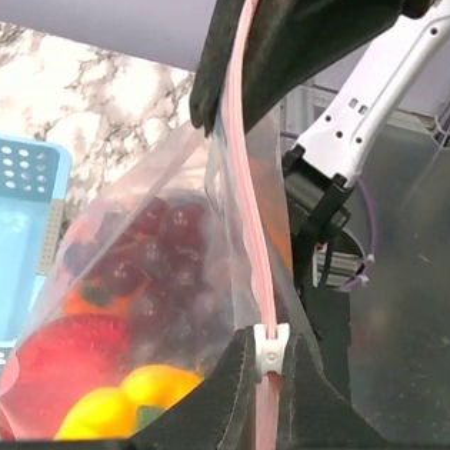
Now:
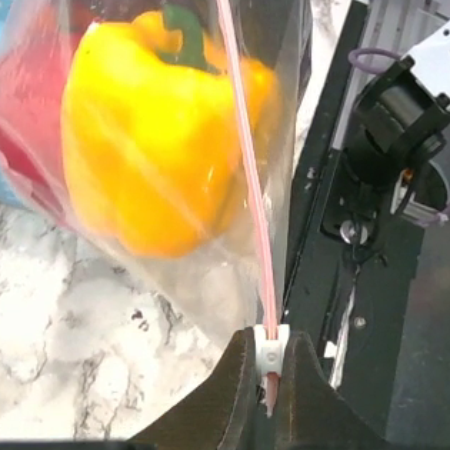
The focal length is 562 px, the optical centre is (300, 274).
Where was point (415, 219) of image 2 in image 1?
[337, 287]
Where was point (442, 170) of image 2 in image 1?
[353, 234]
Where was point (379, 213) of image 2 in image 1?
[303, 290]
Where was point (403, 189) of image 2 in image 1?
[320, 262]
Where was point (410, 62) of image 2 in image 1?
[301, 150]
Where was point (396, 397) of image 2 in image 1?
out of view
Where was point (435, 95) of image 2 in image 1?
[330, 176]
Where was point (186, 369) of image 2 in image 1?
out of view
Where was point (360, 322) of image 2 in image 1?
hidden
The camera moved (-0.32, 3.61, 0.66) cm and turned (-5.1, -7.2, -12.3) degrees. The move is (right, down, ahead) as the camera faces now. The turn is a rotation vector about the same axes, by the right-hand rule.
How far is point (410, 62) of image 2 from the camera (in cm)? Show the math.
Match in image 1: (301, 150)
Lens distortion: small
Corrected for the turn = (301, 150) rotated by (5.1, 7.2, 12.3) degrees = (405, 106)
Disparity in y = 106 − 62 = 44 px
Pixels from centre = 106 − 274 = -168 px
Depth = (focal length × move down − pixels from centre × move ahead) / disparity = (562 × 3.61 − (-168) × 0.66) / 44 = (2028.82 − (-110.88)) / 44 = 2139.7 / 44 = 48.6 cm
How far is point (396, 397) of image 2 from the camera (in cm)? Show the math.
Match in image 1: out of view, so can't triangulate
Depth ≈ 54.3 cm
